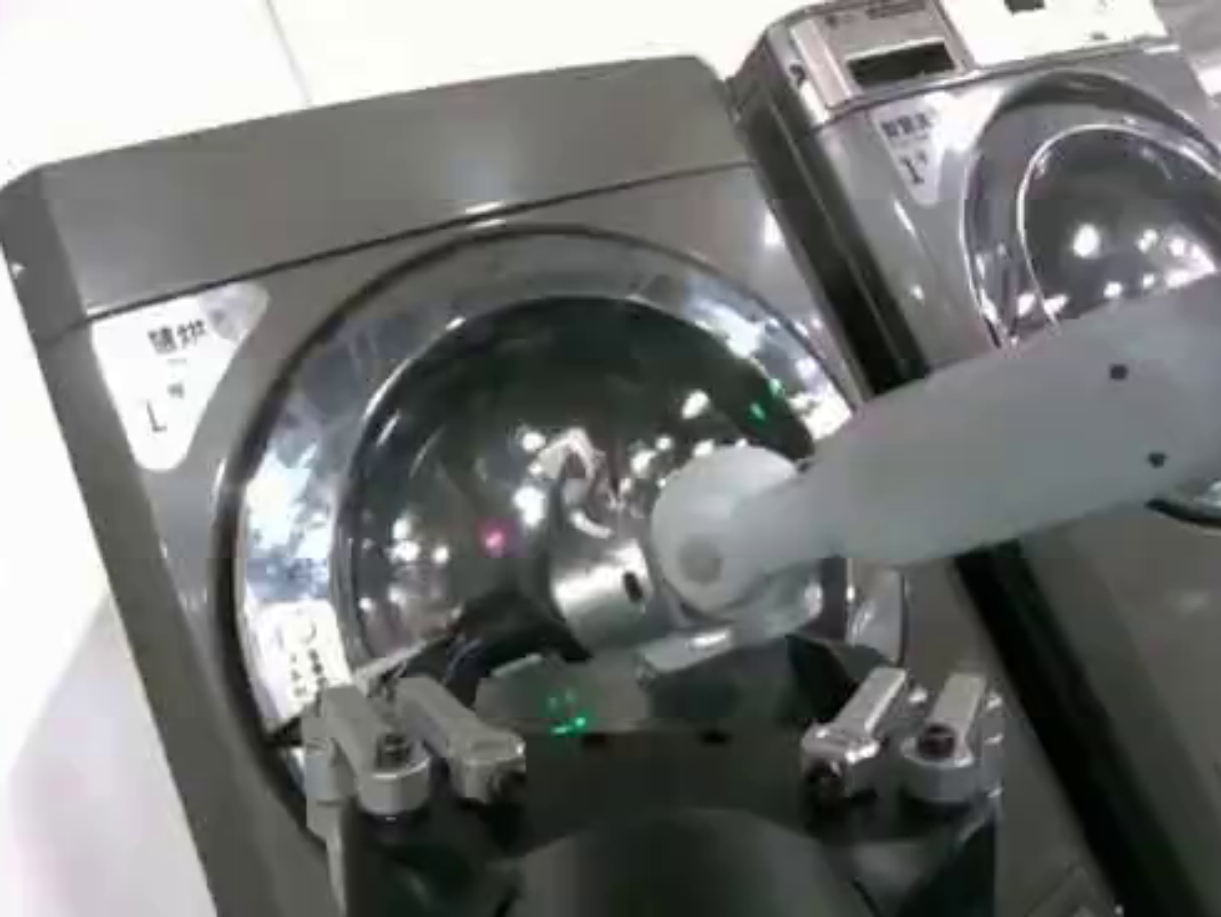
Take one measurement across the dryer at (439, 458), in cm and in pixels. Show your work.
Actual size ≈ 68.2 cm
Endpoints: (107, 565), (833, 332)
Apparent size = √((833 − 107)² + (565 − 332)²) = 762 px
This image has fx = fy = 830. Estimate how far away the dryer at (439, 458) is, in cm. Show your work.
Distance = focal length × actual size ÷ apparent size = 830 × 68.2 ÷ 762 = 74.3 cm
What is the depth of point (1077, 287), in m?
1.08
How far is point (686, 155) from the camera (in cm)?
86.9
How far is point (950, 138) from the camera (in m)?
1.02
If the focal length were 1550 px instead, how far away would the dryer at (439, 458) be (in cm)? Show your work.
Distance = focal length × actual size ÷ apparent size = 1550 × 68.2 ÷ 762 = 138.7 cm
